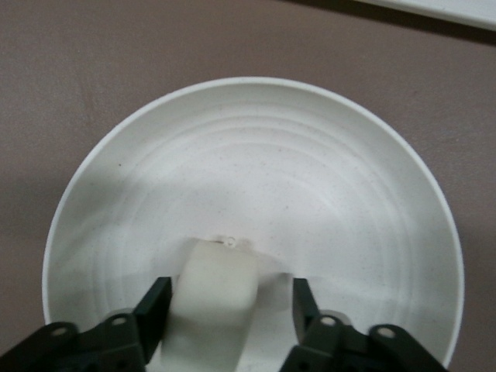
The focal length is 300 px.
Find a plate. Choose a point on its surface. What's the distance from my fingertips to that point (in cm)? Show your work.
Where the fingertips would meet: pixel (231, 302), depth: about 16.4 cm
Plate: pixel (276, 164), depth: about 15.9 cm
Forward = object depth - fingertip depth = 15.9 - 16.4 = -0.5 cm
Right of the fingertips: about 2.4 cm
Down from the fingertips: about -7.5 cm
Total distance = sqrt(forward^2 + right^2 + down^2) = sqrt((-0.5)^2 + 2.4^2 + (-7.5)^2) = 7.9 cm
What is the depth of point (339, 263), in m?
0.163
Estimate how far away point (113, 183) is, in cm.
14.9
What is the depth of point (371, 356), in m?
0.101
